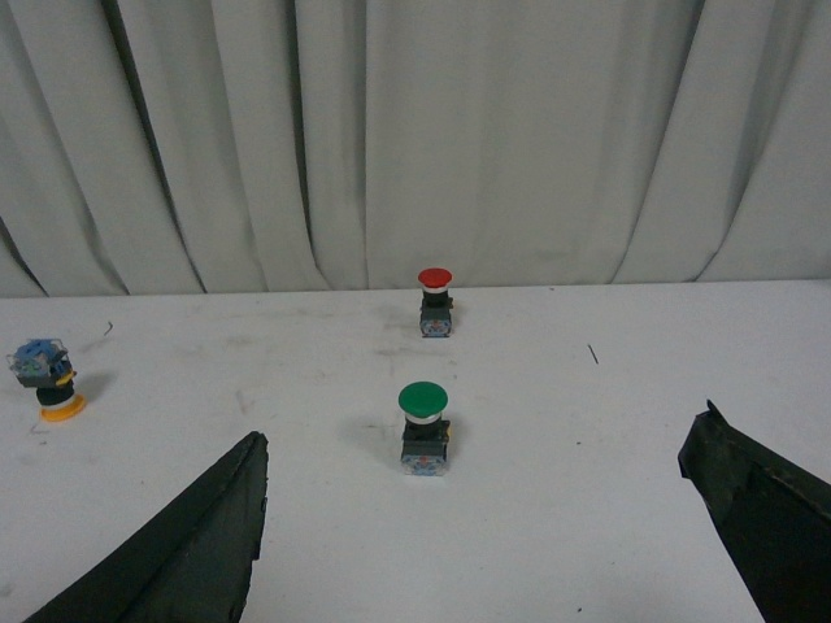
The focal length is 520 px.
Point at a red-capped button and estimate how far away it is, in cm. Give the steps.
Pixel: (434, 278)
Edge pixels: (418, 277), (451, 277)
Apparent size = 451 − 418 = 33 px
Actual size ≈ 3.6 cm
Depth = focal length × actual size ÷ apparent size = 520 × 3.6 ÷ 33 = 56.7 cm
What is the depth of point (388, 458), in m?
0.446
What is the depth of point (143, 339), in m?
0.623
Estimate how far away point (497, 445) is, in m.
0.455
